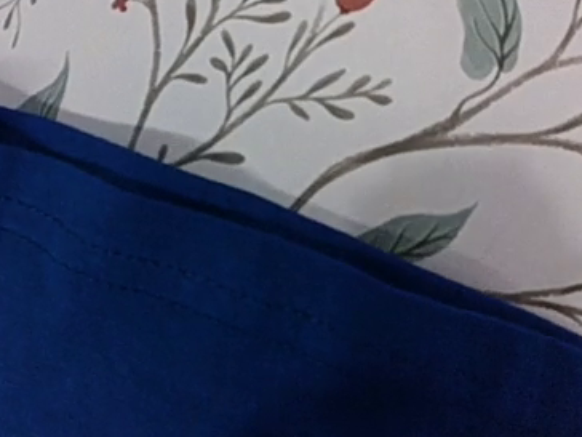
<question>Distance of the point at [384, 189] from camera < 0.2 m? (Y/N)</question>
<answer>Y</answer>
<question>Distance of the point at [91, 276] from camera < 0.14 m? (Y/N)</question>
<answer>Y</answer>
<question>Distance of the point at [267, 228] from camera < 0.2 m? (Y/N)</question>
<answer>Y</answer>
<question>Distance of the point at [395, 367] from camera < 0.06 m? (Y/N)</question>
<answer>N</answer>
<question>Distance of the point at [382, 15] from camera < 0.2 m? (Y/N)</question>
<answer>Y</answer>
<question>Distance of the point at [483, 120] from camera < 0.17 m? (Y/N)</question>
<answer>Y</answer>
